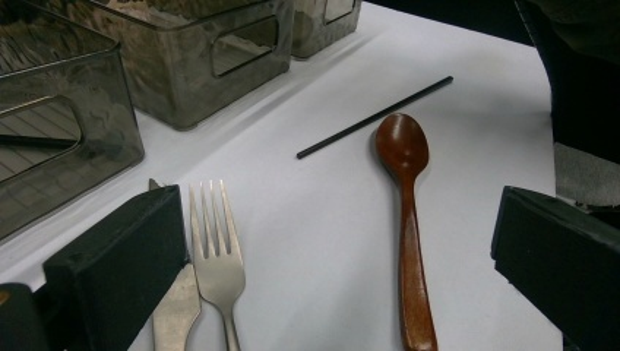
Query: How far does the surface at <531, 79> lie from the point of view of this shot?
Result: 399 millimetres
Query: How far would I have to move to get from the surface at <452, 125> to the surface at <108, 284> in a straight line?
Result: 304 millimetres
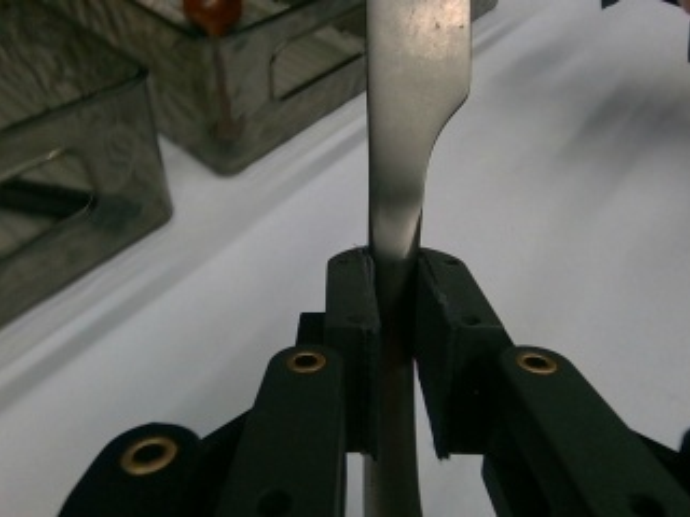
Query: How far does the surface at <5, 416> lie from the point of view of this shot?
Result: 168 millimetres
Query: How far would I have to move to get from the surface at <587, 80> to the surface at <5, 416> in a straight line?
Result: 406 millimetres
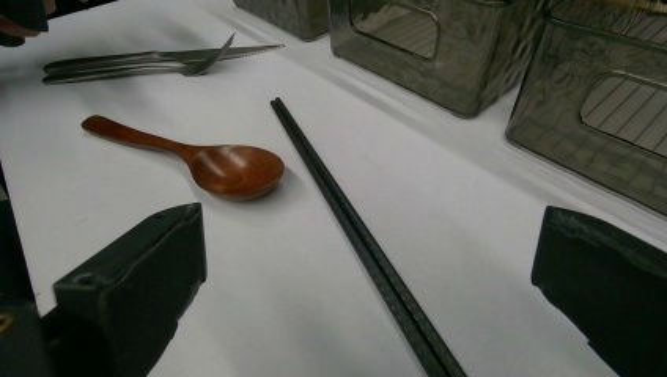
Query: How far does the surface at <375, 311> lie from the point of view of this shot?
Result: 152 millimetres
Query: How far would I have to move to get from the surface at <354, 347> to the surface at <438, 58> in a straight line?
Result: 182 millimetres
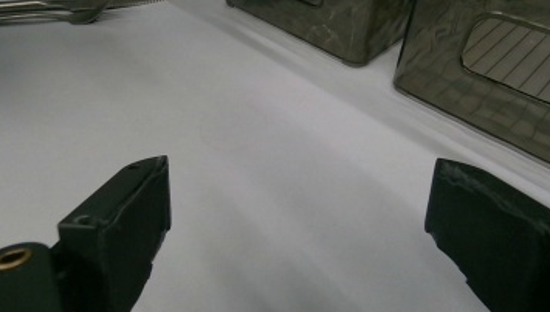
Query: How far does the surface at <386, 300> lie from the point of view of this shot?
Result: 131 millimetres
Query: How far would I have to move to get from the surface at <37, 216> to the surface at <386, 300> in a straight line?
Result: 163 millimetres
